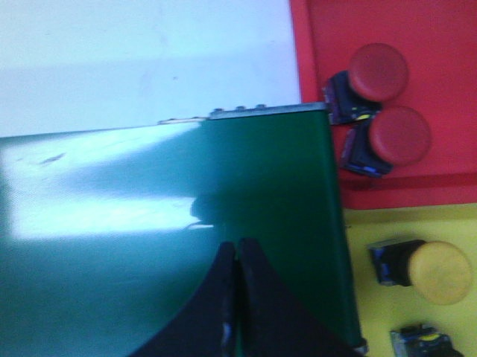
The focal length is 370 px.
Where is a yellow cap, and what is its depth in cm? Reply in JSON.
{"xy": [440, 267], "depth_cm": 22.3}
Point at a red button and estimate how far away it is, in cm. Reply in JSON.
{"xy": [378, 74], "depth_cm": 23.4}
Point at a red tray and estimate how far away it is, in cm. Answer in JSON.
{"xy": [433, 31], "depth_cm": 32.0}
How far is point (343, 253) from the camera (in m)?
0.230
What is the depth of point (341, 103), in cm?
27.1
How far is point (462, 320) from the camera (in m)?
0.293
